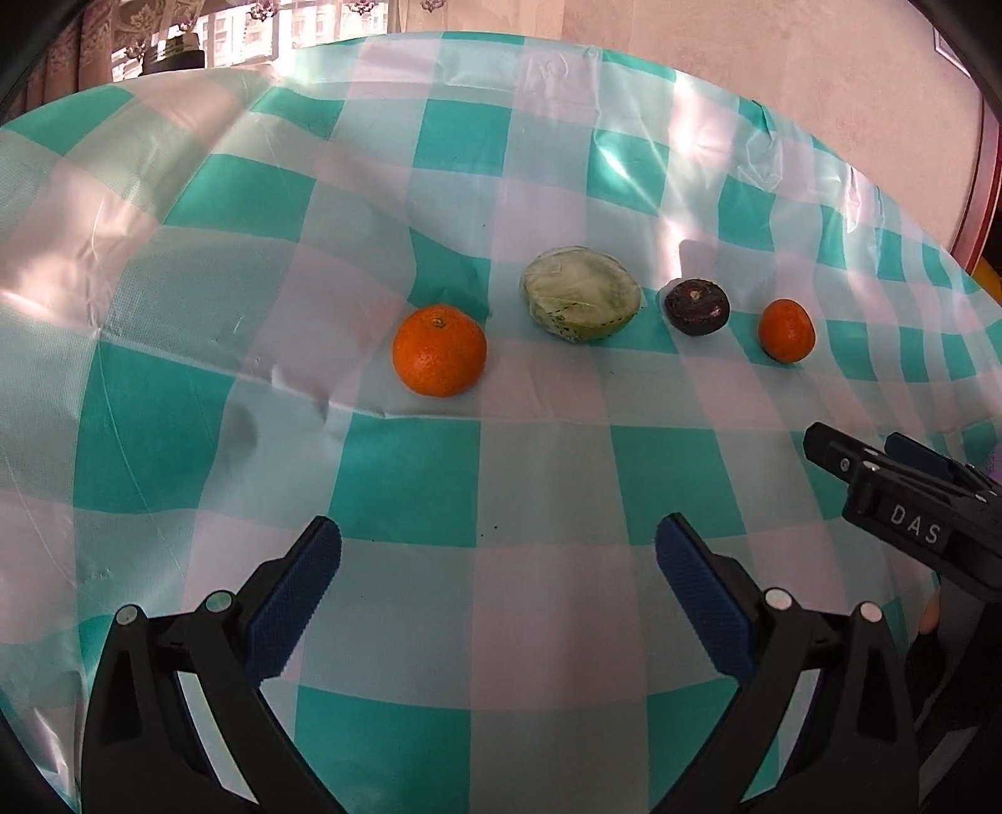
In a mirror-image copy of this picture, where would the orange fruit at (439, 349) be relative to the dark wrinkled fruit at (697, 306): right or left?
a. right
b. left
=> a
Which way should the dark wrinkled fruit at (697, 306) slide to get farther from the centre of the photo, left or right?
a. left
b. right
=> b
